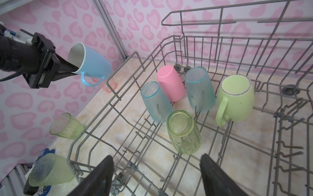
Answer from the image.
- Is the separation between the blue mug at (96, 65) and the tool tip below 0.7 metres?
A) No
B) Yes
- B
